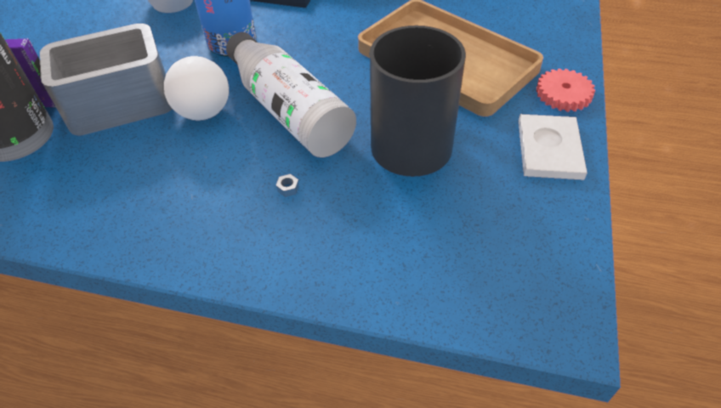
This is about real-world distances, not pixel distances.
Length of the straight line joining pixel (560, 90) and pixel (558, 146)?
8 cm.
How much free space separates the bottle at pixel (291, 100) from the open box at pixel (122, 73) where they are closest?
6 cm.
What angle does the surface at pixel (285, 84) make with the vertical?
66°.
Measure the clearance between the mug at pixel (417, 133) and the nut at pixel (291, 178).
7 cm.
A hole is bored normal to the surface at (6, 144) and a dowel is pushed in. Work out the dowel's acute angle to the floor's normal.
90°.
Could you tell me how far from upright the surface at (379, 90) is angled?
0°.
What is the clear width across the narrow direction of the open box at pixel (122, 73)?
5 cm.
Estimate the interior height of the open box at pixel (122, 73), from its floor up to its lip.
5 cm.
